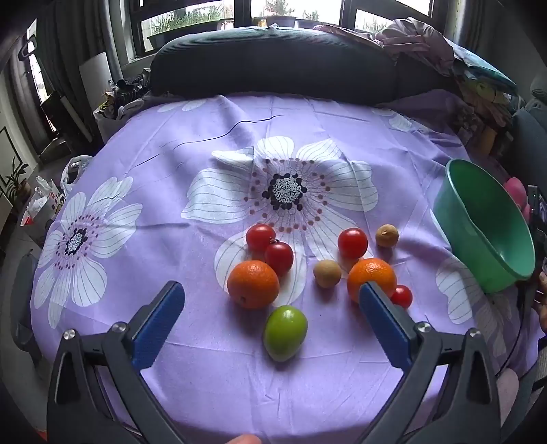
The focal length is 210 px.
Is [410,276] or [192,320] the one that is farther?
[410,276]

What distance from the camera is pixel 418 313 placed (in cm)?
15.7

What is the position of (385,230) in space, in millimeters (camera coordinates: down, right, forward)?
(7, 121, 208)

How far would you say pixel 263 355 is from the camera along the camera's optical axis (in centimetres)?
13.9

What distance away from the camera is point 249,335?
15.0 centimetres

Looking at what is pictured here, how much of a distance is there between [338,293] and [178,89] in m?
0.647

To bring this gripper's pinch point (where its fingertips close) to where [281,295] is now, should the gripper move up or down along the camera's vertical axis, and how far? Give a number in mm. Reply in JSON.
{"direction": "down", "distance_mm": 31}

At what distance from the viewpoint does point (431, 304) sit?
15.6cm

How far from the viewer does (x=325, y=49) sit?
414 mm

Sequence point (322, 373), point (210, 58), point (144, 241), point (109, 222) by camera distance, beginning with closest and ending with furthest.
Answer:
1. point (322, 373)
2. point (144, 241)
3. point (109, 222)
4. point (210, 58)

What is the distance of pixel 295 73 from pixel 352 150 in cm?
34.4

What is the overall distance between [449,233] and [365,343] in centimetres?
16.4

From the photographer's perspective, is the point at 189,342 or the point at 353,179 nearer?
the point at 189,342

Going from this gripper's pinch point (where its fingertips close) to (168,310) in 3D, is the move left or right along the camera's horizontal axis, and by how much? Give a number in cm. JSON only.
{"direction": "left", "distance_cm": 5.1}

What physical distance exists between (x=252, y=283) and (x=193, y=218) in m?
0.093

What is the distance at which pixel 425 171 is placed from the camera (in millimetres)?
294

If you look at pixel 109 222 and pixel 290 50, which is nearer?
pixel 109 222

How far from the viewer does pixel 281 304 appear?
0.178 metres

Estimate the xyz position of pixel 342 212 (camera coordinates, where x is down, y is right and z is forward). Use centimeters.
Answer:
(-1.3, 8.0, 23.6)

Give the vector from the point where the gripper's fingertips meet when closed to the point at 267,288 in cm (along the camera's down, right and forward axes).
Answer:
(1.5, -0.5, 2.7)

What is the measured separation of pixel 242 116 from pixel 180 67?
343 millimetres

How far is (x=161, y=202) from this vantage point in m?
0.233

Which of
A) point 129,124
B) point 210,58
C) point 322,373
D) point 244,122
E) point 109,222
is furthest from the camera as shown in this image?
point 210,58

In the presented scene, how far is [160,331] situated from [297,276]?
141 millimetres

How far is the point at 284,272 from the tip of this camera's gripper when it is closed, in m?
0.059

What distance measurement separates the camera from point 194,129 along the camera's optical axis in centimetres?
35.8

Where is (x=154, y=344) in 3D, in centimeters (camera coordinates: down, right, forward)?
(5.1, -5.1, 6.7)
